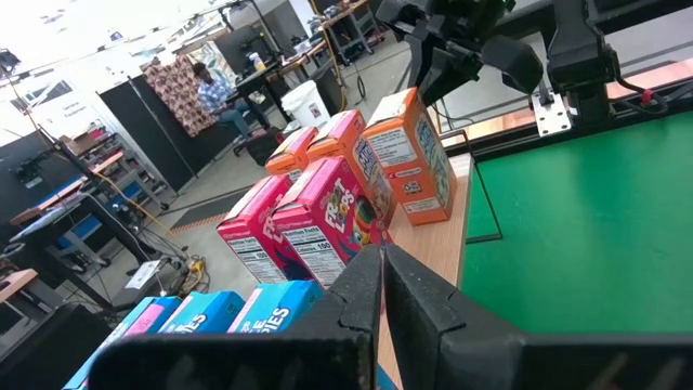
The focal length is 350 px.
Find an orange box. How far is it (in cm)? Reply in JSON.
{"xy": [401, 134], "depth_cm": 31.2}
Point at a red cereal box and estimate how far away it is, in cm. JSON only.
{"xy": [326, 220], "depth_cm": 26.2}
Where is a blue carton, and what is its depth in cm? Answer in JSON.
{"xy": [206, 314], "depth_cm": 19.5}
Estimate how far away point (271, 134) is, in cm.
394.7
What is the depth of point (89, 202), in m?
2.64
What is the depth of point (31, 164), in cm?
247.4
